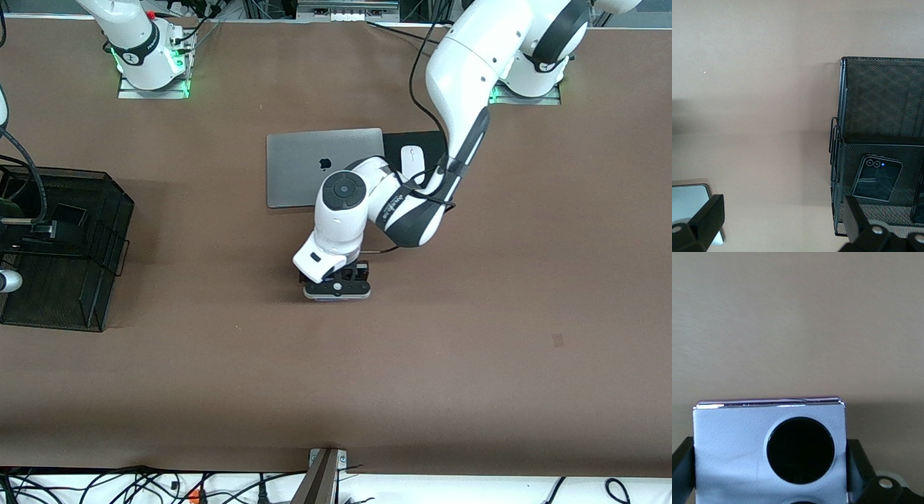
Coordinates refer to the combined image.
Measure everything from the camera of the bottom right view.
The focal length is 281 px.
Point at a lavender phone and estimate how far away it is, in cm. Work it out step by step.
Pixel: (768, 453)
Endpoints: (695, 457), (844, 454)
Apparent span = √((844 - 695)² + (457 - 454)²) = 149 px
True span ≈ 7.1 cm
Depth = focal length · true span / apparent span = 281 · 7.1 / 149 = 13.4 cm
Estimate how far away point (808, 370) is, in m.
0.216
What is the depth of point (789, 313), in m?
0.218
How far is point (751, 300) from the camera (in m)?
0.217
